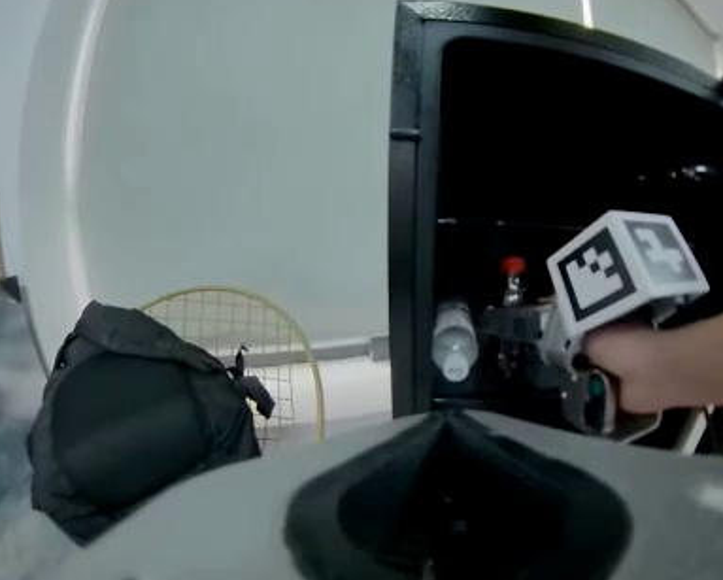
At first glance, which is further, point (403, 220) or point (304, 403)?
point (304, 403)

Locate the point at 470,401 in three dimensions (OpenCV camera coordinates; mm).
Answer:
(119, 129, 296)

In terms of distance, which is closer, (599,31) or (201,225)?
(599,31)

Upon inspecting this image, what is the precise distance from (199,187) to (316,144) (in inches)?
13.10

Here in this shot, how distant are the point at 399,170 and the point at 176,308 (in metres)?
0.68

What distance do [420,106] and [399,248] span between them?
0.341 ft

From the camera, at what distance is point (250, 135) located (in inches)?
27.27

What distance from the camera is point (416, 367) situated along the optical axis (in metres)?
0.23

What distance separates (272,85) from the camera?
0.66 m

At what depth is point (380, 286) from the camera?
0.85m

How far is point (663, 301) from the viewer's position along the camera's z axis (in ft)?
0.37

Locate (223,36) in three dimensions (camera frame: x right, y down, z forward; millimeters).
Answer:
(-414, -659, 601)

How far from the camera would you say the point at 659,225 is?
120 mm

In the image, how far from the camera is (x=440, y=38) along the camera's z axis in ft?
0.52

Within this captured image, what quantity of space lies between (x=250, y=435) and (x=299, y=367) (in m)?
0.43

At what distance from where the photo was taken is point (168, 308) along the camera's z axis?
2.105ft

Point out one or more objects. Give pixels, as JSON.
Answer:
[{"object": "dark fridge", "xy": [574, 170]}, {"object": "black bag", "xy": [131, 409]}]

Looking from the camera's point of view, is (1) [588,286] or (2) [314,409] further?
(2) [314,409]
